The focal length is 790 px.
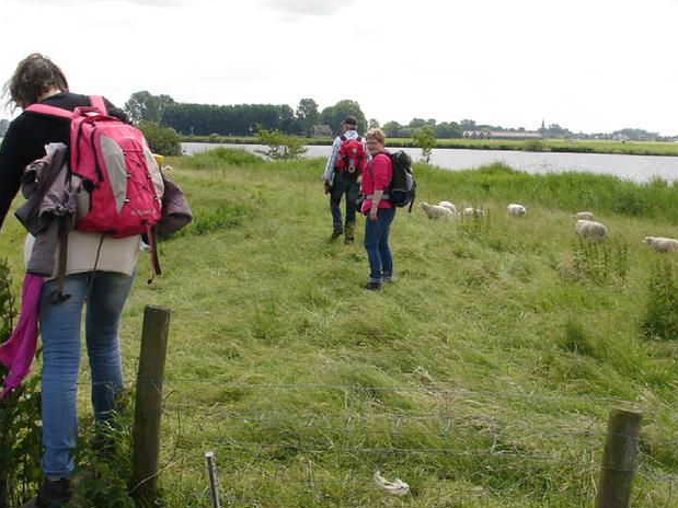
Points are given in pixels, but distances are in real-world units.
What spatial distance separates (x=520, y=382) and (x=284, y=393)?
73.7 inches

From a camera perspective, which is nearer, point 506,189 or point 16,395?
point 16,395

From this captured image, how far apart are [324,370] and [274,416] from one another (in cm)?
131

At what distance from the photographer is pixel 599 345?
6658 mm

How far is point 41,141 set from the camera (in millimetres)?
3278

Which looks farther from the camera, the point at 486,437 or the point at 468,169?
the point at 468,169

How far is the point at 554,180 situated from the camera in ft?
74.3

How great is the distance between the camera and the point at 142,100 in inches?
2317

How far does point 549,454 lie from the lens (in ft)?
13.2

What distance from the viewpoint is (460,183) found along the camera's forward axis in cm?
2410

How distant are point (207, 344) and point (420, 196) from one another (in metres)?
14.1

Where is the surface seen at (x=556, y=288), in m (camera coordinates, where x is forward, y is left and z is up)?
(9.02, -2.51, -0.40)

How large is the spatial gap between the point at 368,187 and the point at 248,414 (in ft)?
15.4

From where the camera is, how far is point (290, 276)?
31.2ft

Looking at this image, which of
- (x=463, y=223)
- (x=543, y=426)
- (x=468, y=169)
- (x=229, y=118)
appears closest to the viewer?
(x=543, y=426)

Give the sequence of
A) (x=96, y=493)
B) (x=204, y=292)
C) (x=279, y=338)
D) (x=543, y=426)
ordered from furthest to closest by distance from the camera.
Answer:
(x=204, y=292) → (x=279, y=338) → (x=543, y=426) → (x=96, y=493)

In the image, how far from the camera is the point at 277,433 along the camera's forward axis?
467 cm

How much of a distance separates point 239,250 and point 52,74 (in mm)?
8083

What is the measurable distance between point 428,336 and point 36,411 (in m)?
4.30

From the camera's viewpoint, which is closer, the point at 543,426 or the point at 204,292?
the point at 543,426

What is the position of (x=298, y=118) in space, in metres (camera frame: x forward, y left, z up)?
(45.89, 2.33, 7.79)

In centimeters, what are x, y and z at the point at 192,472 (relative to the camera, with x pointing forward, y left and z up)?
(390, 73, -109)

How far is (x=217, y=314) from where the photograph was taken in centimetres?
815
